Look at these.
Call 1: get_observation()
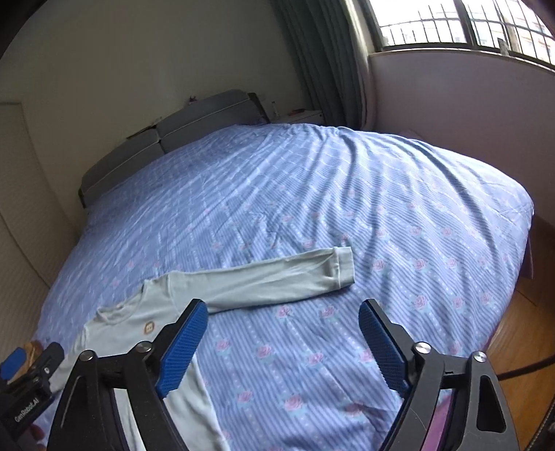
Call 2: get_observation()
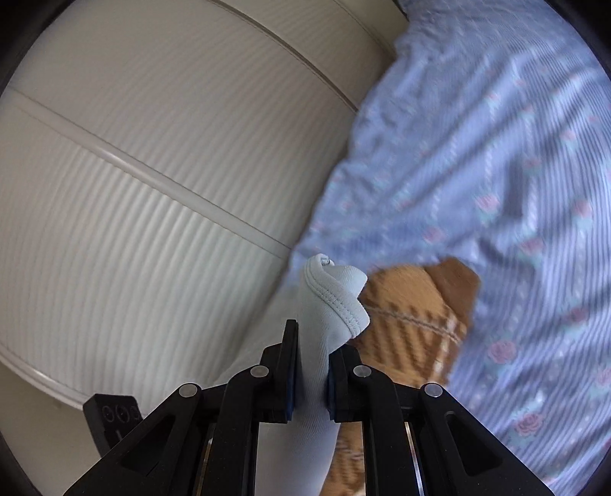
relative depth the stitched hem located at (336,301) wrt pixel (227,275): -690 mm.
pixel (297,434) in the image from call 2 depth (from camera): 88 mm.
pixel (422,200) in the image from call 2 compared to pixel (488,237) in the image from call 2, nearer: Pixel (488,237) in the image from call 2.
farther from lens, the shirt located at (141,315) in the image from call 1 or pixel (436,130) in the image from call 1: Pixel (436,130) in the image from call 1.
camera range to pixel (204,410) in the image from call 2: 64 mm.
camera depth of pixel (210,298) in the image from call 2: 768 mm.
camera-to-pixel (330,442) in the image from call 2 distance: 87 mm.
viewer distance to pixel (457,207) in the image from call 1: 346 mm.
